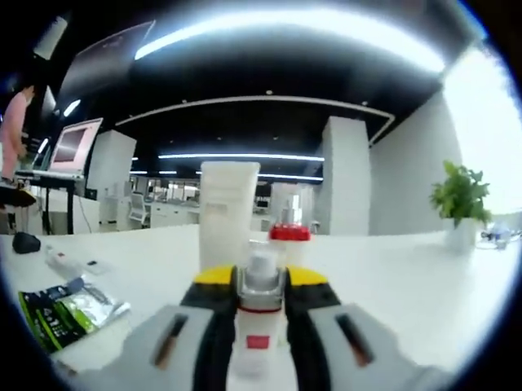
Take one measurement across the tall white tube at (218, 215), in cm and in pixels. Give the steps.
Physical size ≈ 5.0 cm
Edge pixels: (199, 215), (251, 217)
Size in the image = sqrt((251 - 199)^2 + (217 - 215)^2) = 52 px
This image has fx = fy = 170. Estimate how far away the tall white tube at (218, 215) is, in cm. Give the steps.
Depth = focal length * physical size / size in the image = 170 * 5.0 / 52 = 16.3 cm
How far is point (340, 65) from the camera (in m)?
1.600
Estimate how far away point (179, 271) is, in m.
0.291
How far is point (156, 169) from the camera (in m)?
4.749
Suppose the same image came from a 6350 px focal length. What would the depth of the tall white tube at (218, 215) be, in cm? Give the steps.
Depth = focal length * physical size / size in the image = 6350 * 5.0 / 52 = 610.6 cm
